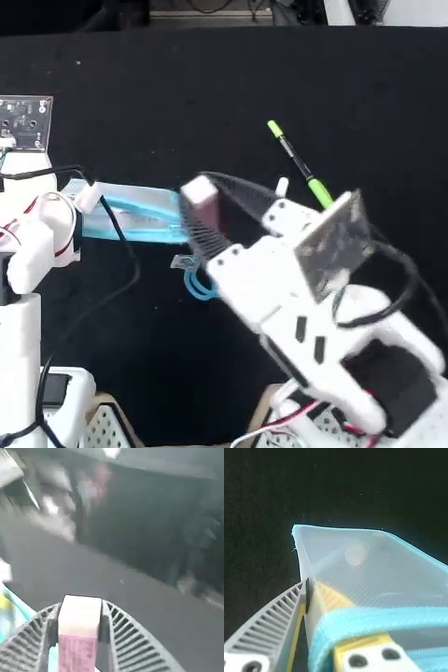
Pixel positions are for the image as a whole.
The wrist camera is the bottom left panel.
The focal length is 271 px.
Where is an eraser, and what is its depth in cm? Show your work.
Position in the image: (78, 648)
Edges: (58, 650), (96, 654)
Apparent span = sqrt((96 - 58)^2 + (654 - 650)^2) = 38 px
True span: about 1.7 cm
Distance from the camera = focal length * true span / apparent span = 271 * 1.7 / 38 = 12.1 cm
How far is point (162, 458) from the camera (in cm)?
75.4
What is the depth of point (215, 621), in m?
0.48
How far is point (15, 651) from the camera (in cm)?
9.2
